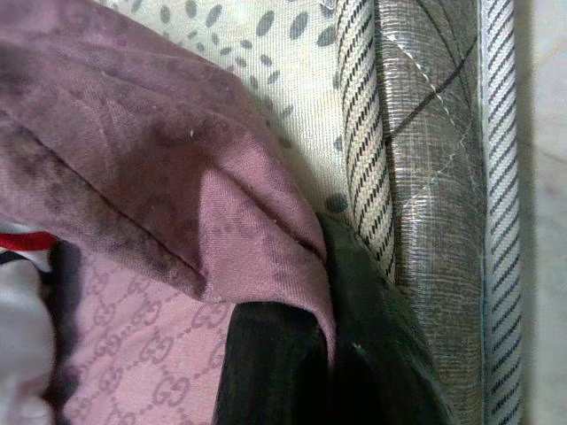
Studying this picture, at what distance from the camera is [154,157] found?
7.7 centimetres

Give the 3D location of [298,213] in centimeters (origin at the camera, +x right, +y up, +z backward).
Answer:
(0.3, -0.1, -7.7)

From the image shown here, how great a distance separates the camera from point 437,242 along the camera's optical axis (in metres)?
0.084

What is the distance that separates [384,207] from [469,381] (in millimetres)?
47

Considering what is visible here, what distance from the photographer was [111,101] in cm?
7.5

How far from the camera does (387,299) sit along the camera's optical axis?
0.217ft

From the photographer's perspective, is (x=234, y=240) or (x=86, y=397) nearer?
(x=234, y=240)

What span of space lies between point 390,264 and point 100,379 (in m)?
0.133

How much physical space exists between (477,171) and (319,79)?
5.3cm

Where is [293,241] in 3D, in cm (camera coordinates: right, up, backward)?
(0.1, -0.6, -7.2)

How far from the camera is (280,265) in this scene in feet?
0.217

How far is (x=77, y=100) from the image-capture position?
0.245 feet

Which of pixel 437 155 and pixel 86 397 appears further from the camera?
pixel 86 397

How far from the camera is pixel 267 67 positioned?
0.389 ft

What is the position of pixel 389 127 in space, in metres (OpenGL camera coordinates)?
(0.025, 0.021, -0.087)

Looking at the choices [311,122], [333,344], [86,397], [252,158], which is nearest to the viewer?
[333,344]

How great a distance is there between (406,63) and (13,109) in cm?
9.1

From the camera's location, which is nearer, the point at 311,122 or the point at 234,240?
the point at 234,240

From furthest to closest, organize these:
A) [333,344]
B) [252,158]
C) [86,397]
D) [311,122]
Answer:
[86,397] > [311,122] > [252,158] > [333,344]

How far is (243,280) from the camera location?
7.0 cm

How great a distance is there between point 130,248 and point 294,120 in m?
0.059

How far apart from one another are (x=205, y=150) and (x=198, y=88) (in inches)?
0.74

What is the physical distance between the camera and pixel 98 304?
6.17 inches
